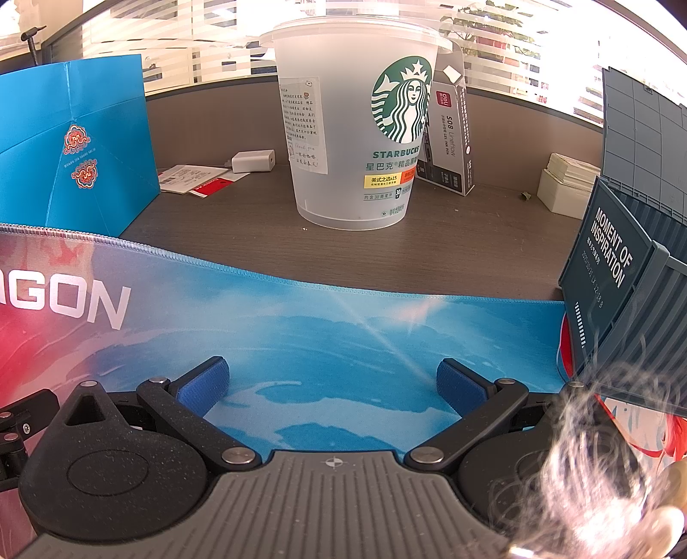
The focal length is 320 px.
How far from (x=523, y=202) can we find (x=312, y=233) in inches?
11.34

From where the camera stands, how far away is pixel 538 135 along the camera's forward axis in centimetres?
33.6

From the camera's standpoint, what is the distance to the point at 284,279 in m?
0.209

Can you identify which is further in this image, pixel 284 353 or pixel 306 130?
pixel 306 130

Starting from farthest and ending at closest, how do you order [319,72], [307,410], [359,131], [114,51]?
[114,51] → [359,131] → [319,72] → [307,410]

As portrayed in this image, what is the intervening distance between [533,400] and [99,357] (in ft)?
0.715

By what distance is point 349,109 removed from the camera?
209 millimetres

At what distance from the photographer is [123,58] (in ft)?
0.756

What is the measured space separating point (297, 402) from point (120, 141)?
32.4 centimetres

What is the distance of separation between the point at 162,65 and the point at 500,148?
1.838 ft

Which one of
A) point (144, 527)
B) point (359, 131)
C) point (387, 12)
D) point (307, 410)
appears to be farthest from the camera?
point (387, 12)

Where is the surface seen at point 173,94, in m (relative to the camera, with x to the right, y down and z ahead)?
(-0.243, -0.294, 0.387)

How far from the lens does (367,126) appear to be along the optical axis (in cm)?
21.8

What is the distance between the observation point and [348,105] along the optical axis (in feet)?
0.681

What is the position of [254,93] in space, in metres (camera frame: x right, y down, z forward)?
(-0.105, -0.262, 0.376)

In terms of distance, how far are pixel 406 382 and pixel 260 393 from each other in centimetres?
7.3

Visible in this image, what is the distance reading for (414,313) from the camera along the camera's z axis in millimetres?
194

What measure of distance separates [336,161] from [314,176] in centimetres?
2.7

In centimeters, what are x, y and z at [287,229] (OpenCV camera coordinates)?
(-3.9, -5.0, 28.5)

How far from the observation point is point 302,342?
0.175 meters

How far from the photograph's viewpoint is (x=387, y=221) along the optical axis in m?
0.286

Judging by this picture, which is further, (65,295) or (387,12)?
(387,12)

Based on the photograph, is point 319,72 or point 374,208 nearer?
point 319,72
